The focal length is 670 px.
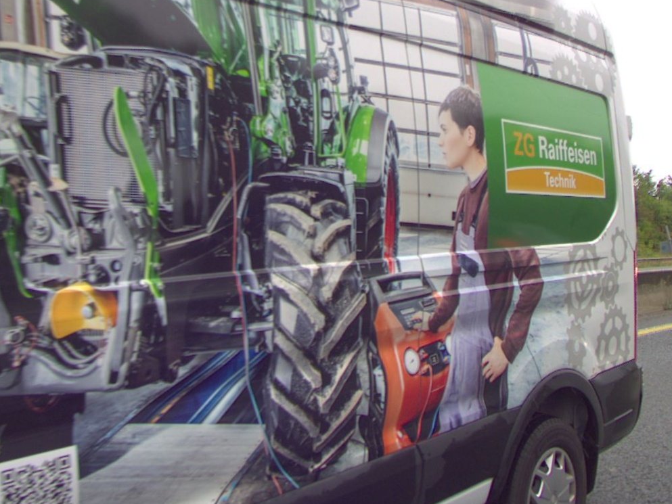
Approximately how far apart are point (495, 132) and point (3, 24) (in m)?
1.89

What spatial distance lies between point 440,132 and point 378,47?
0.52 meters

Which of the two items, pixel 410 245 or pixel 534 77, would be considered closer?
pixel 410 245

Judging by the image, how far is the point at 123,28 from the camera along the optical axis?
1607mm

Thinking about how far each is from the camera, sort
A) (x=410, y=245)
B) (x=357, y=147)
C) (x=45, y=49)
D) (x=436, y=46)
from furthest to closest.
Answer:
(x=436, y=46) > (x=410, y=245) > (x=357, y=147) > (x=45, y=49)

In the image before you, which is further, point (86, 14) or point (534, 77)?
point (534, 77)

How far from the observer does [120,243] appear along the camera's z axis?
163 centimetres

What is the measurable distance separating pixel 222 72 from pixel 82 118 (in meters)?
0.47

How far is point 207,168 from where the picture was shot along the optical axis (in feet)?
5.19

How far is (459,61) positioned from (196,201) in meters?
1.31

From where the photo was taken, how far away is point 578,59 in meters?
3.29

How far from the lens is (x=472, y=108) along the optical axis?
8.67ft

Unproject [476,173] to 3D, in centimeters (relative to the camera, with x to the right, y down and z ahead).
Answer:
(53, -29, 263)

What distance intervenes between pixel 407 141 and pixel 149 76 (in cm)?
96

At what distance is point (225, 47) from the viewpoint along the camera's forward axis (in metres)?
1.60

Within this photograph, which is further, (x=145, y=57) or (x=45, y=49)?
(x=145, y=57)

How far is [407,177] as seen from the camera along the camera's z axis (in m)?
2.34

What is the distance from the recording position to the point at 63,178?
58.2 inches

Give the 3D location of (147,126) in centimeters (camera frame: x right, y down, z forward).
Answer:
(-43, -28, 150)

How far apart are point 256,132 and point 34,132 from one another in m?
0.59

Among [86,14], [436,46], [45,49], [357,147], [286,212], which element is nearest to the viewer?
[45,49]

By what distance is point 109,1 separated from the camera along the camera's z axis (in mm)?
1608

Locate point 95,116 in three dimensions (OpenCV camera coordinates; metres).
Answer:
(-0.51, -0.28, 1.39)
